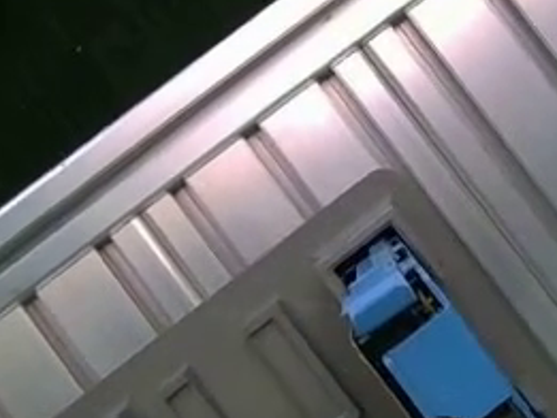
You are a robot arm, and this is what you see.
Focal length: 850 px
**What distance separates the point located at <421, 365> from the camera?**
203 mm

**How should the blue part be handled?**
Grip it gently and pull it straight, without twisting it against the edges of the opening.

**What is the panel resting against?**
It is against a shiny, ribbed, silvery metal-like surface.

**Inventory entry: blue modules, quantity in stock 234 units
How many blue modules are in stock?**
The inventory lists 234 units in stock.

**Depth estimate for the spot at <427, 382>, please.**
203 mm

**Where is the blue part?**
In the opening of the grey-brown panel

